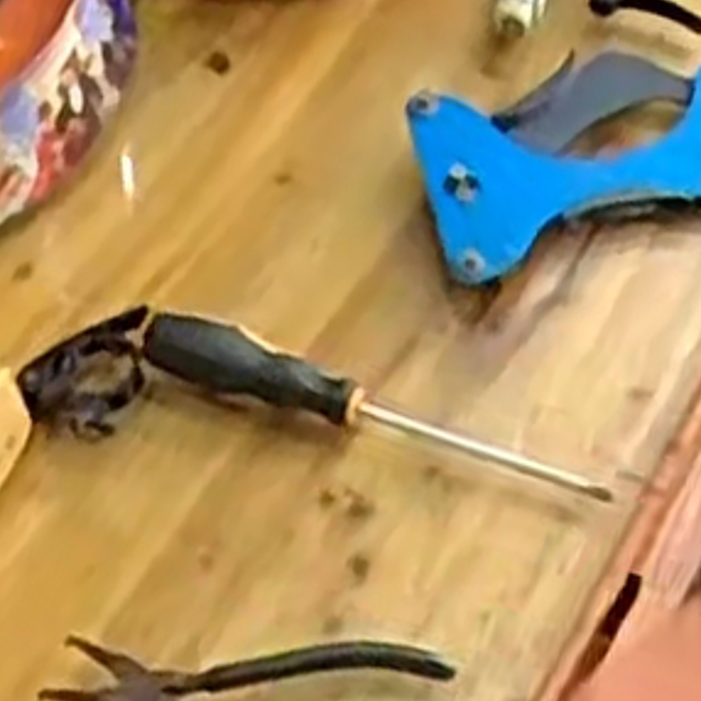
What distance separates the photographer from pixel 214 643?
0.729 metres

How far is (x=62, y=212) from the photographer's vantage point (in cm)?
86.4

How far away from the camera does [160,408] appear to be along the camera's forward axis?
0.792 metres

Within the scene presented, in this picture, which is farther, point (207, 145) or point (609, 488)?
point (207, 145)

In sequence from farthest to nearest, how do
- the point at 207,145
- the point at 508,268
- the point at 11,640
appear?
the point at 207,145, the point at 508,268, the point at 11,640

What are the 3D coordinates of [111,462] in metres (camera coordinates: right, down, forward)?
(-0.108, 0.050, 0.784)

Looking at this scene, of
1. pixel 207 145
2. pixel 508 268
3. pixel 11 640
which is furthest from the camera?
pixel 207 145

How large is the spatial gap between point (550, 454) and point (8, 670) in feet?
0.818

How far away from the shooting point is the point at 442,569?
29.36 inches

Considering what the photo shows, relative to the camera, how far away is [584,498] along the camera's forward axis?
2.480 ft

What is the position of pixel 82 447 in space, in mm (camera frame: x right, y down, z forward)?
(-122, 43, 787)

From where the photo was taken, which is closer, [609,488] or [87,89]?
[609,488]

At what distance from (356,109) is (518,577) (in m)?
0.315

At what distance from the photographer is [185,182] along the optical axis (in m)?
0.876

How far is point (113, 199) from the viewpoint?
2.838 ft

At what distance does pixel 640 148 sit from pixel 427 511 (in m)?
0.233

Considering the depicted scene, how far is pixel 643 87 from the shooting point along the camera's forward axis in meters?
0.892

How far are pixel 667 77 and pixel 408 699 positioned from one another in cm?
37.8

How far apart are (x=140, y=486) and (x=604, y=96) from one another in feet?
1.062

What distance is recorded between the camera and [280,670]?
27.82 inches

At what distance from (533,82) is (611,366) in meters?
0.211

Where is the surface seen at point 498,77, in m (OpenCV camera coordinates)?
(0.083, -0.154, 0.936)

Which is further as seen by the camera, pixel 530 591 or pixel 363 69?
pixel 363 69
